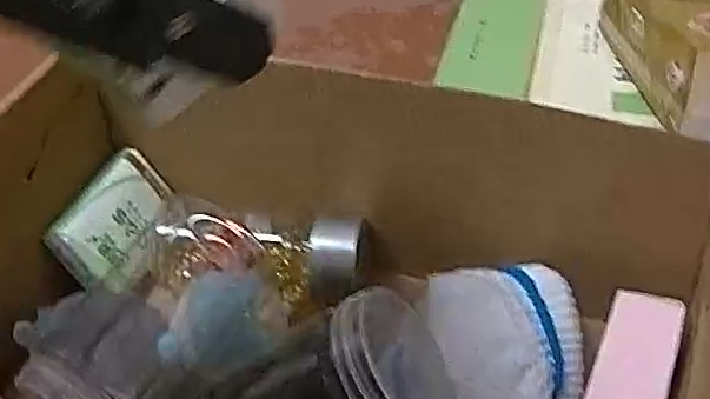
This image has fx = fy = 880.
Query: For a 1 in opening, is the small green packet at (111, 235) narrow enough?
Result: No
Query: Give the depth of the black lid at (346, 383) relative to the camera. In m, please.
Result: 0.281 m
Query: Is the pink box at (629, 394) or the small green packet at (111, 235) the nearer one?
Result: The pink box
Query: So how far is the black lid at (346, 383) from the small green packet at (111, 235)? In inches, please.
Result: 6.4 in
